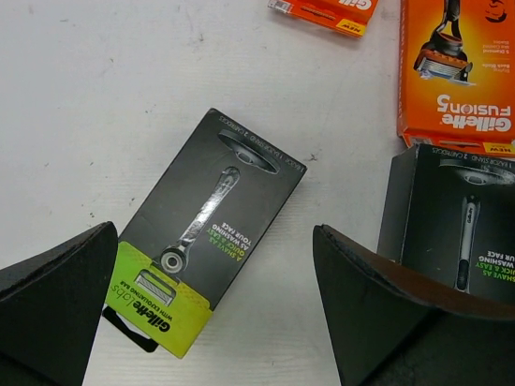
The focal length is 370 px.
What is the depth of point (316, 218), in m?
0.34
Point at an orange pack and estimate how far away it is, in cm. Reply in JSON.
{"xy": [458, 66], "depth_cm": 33.7}
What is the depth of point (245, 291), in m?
0.34
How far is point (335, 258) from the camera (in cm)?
11.9
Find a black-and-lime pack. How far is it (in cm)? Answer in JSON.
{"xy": [221, 193], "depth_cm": 29.8}
